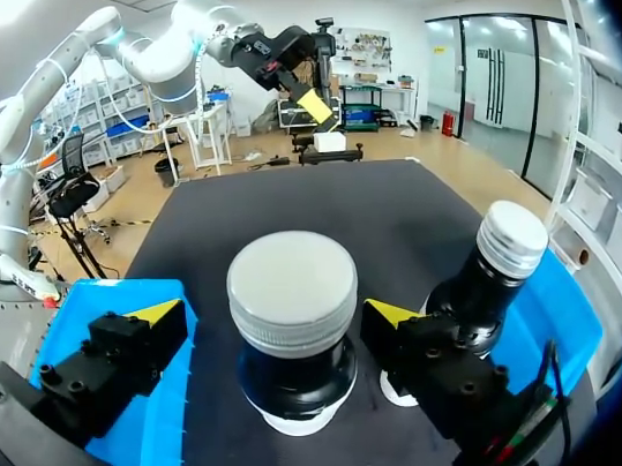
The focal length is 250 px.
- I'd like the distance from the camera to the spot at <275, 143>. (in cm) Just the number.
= 316.7
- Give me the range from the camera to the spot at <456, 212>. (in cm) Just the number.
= 44.3
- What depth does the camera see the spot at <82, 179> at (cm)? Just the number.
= 117.5
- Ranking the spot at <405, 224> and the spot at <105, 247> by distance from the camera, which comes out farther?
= spot at <105, 247>
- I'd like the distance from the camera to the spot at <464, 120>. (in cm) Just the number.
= 320.6
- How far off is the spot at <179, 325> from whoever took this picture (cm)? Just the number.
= 9.4
